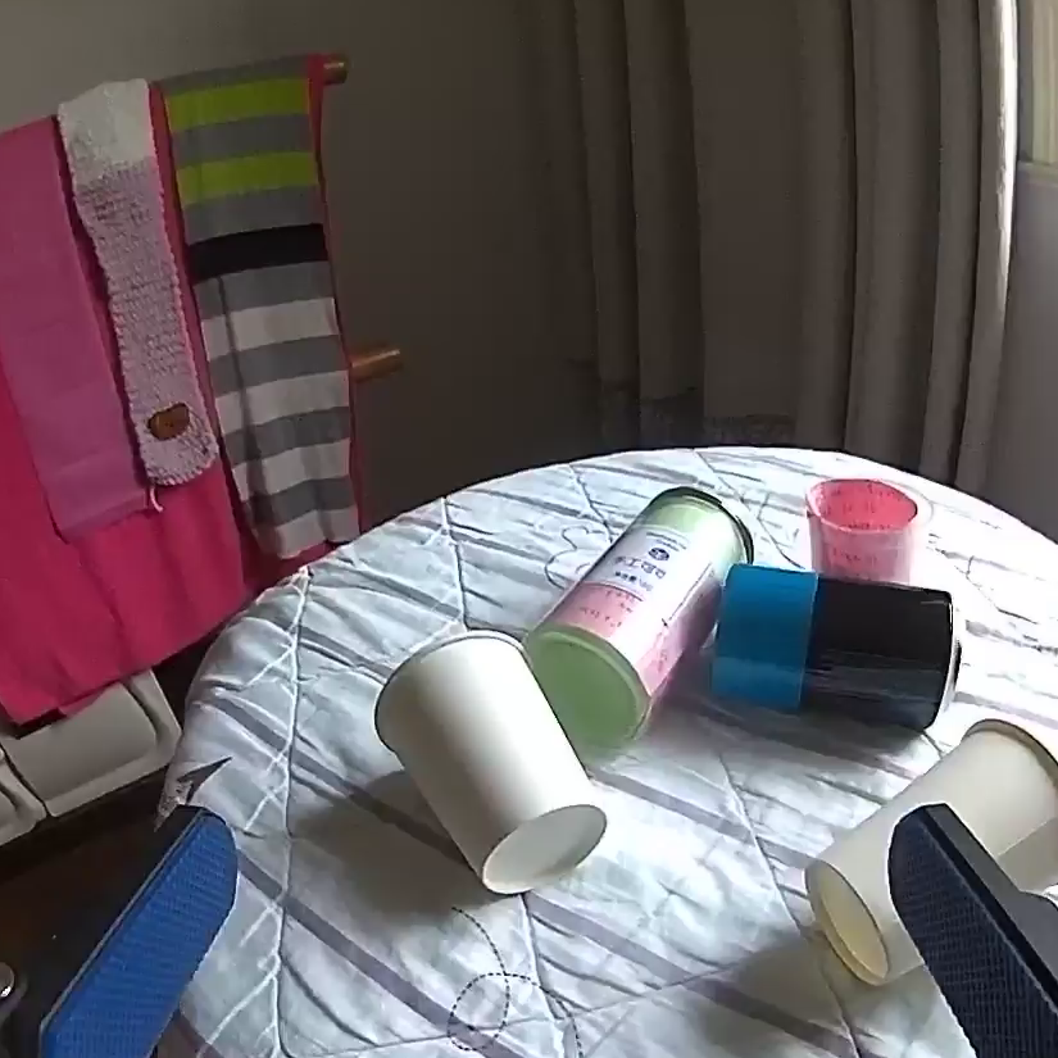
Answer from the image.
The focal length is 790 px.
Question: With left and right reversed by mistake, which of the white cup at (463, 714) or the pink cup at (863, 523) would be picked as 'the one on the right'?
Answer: the white cup

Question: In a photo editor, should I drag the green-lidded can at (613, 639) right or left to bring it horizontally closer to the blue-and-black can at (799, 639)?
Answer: right

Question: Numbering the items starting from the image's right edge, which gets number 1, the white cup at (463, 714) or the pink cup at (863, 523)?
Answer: the pink cup

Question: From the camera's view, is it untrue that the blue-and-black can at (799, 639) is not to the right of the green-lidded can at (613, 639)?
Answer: yes

